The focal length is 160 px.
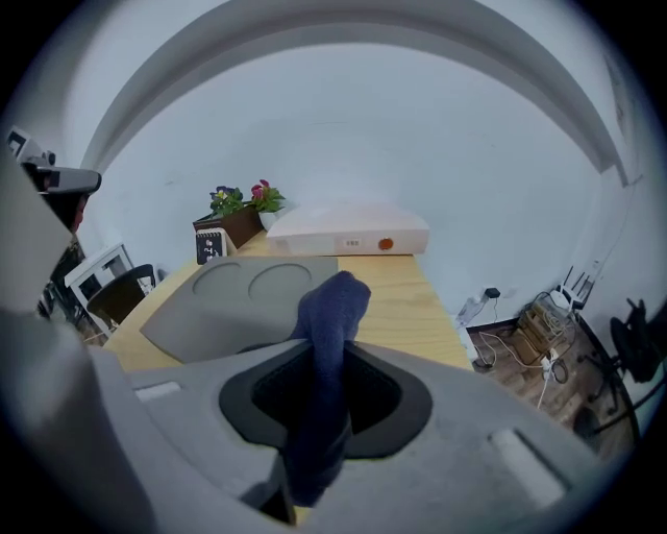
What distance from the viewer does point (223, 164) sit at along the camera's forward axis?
0.43 meters

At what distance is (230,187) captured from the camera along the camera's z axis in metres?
0.48

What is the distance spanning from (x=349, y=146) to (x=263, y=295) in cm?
45.8

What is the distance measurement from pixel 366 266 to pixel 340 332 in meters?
0.21

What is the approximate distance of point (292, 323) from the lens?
138 millimetres

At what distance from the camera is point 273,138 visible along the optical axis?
0.39m

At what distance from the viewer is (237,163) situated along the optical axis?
0.43 m

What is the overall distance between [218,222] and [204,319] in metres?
0.29

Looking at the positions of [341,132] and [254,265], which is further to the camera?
[341,132]

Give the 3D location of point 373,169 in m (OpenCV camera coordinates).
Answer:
(0.128, -0.285, 0.421)

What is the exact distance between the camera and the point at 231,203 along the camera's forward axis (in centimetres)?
37.4

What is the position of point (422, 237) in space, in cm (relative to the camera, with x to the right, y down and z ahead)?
(17.7, -5.3, 27.6)

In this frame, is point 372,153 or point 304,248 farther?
point 372,153

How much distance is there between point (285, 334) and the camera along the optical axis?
129 millimetres

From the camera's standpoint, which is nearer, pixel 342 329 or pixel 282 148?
pixel 342 329

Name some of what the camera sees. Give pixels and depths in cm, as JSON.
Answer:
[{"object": "cloth", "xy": [327, 313], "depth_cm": 9.8}]

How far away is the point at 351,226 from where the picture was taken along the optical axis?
291 mm

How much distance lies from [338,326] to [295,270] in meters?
0.13
